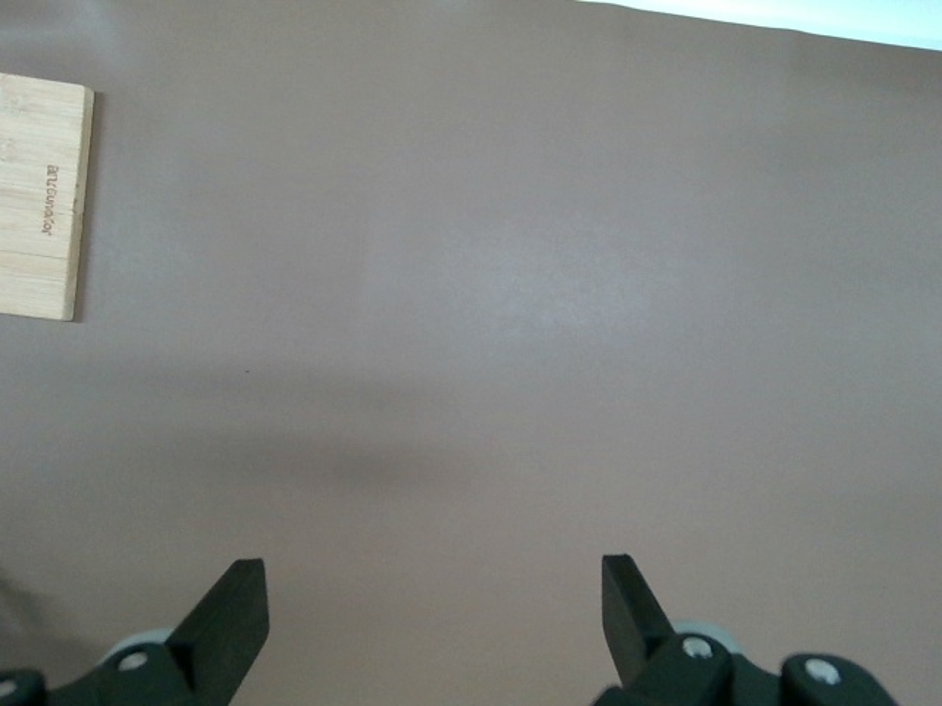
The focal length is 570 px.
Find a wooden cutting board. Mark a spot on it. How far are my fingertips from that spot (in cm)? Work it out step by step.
Where the fingertips would meet: at (437, 562), depth: about 16.4 cm
Wooden cutting board: at (44, 113), depth: about 56.3 cm
Ahead = object depth - fingertip depth = 56.3 - 16.4 = 39.9 cm
Right of the fingertips: about -41.8 cm
Down from the fingertips: about -30.1 cm
Distance = sqrt(ahead^2 + right^2 + down^2) = sqrt(39.9^2 + (-41.8)^2 + (-30.1)^2) = 65.2 cm
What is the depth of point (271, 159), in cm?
59.1
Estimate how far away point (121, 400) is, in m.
0.59
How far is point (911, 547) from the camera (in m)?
0.63
